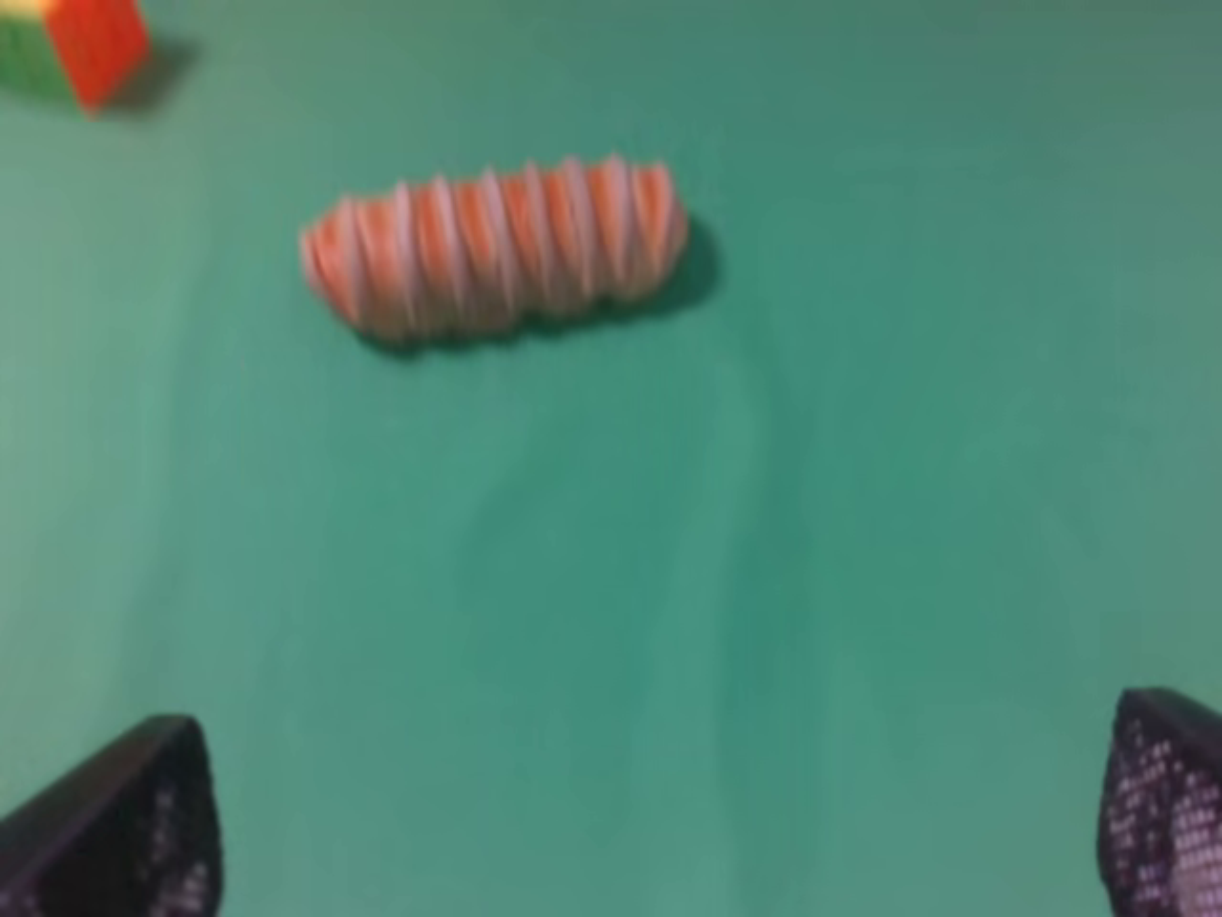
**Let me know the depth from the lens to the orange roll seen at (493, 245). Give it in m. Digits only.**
0.423

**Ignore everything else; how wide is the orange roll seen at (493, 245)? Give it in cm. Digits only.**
5.7

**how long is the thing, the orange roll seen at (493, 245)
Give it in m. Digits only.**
0.143

